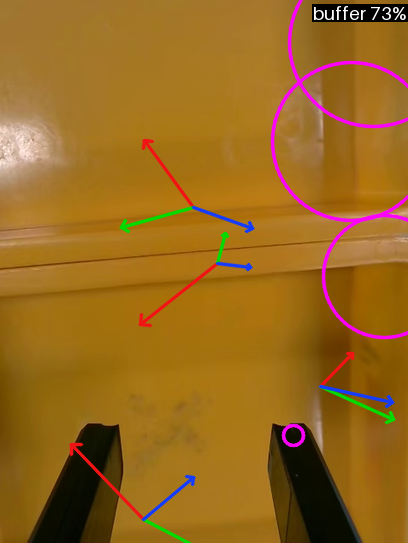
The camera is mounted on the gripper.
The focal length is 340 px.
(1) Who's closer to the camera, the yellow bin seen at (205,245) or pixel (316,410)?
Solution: The yellow bin seen at (205,245).
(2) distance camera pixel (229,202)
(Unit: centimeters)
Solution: Roughly 24.2cm.
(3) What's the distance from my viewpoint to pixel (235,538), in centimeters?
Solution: Roughly 29.3cm.
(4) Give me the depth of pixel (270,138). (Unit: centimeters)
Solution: Roughly 23.5cm.
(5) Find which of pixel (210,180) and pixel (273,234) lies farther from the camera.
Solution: Pixel (210,180).
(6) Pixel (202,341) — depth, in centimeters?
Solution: Roughly 25.9cm.
